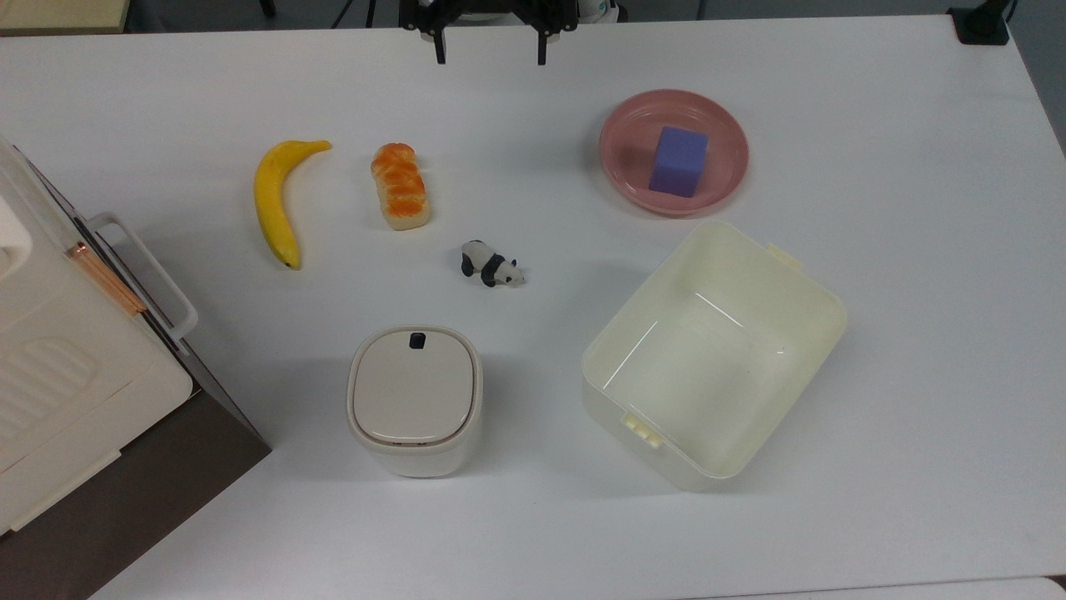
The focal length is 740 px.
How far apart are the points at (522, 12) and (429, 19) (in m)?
0.082
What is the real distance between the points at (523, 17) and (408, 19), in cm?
9.8
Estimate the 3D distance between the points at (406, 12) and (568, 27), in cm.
13.7
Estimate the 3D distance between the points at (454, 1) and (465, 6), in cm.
1.0
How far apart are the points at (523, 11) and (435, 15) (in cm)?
7.6
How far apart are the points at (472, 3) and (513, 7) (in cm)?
3.4
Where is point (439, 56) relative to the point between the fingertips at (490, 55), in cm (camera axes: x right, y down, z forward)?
-4.5, 0.5, -1.4
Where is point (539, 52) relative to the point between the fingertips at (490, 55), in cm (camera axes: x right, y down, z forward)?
4.5, 0.4, -1.8
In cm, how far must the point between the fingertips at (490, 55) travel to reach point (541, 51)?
5.2
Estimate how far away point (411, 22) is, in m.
0.634
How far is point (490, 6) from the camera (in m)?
0.619
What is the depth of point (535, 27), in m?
0.638
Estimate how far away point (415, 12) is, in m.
0.630
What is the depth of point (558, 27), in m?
0.647
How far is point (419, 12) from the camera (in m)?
0.639
